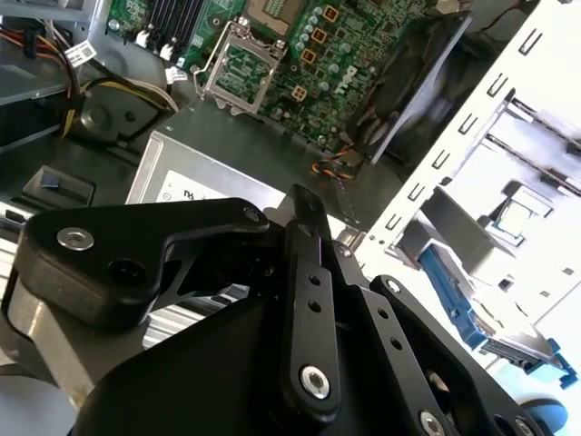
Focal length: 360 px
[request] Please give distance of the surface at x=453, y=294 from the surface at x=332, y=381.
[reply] about 29.3 centimeters
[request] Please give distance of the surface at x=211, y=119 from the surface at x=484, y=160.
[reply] about 27.8 centimeters
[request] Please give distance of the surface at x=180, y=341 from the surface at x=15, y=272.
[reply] about 3.6 centimeters
